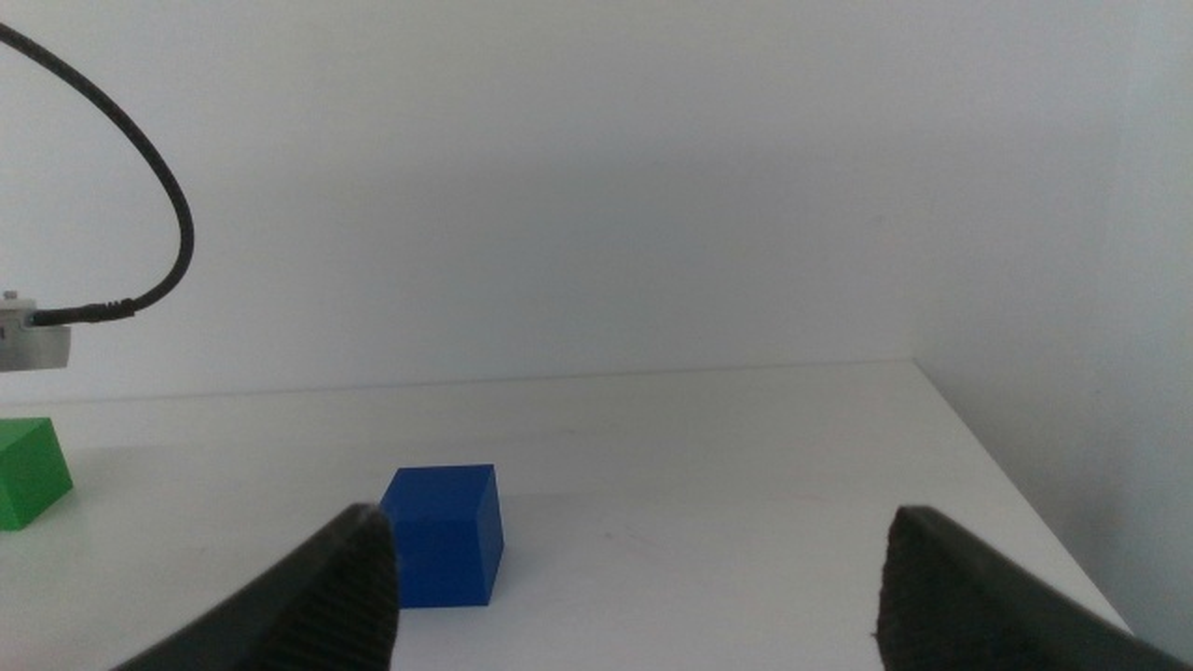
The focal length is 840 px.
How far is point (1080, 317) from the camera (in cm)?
64.0
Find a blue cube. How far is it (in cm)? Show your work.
Pixel: (440, 506)
Edges: (439, 466), (446, 606)
Size in pixels = √((446 - 439)² + (606 - 466)²) = 140 px
Real size ≈ 6.9 cm
Depth = focal length × real size / size in pixels = 840 × 6.9 / 140 = 41.4 cm
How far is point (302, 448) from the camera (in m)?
0.592
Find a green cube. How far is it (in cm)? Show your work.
Pixel: (34, 476)
Edges: (36, 418), (36, 515)
Size in pixels = 515 - 418 = 97 px
Real size ≈ 6.0 cm
Depth = focal length × real size / size in pixels = 840 × 6.0 / 97 = 52.0 cm
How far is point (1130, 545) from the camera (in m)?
0.608
